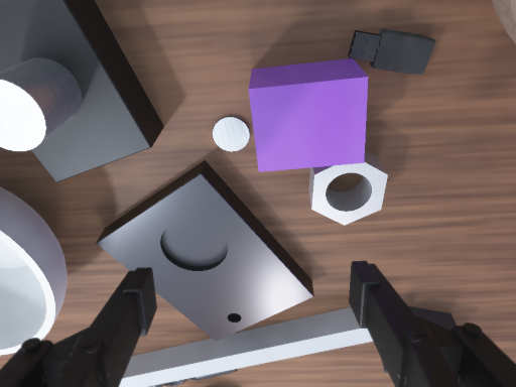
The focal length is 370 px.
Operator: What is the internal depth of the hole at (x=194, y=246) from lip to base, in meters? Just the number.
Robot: 0.004
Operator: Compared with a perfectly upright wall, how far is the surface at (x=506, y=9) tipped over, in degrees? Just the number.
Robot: 5
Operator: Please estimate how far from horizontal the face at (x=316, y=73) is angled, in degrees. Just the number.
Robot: 90
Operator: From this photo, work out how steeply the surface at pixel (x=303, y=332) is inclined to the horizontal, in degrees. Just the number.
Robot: 90
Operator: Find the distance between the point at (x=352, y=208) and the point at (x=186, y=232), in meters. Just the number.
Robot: 0.101
